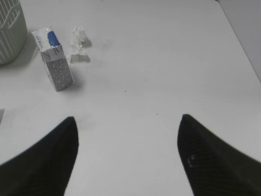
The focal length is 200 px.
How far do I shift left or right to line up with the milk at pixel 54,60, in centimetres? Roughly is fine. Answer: Left 12 centimetres.
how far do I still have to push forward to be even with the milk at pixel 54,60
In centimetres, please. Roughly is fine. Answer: 24 centimetres.
